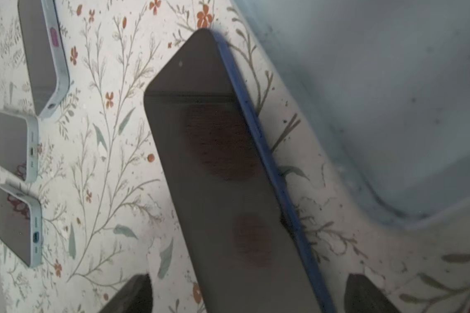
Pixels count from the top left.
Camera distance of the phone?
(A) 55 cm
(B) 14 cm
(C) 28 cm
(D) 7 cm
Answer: (B) 14 cm
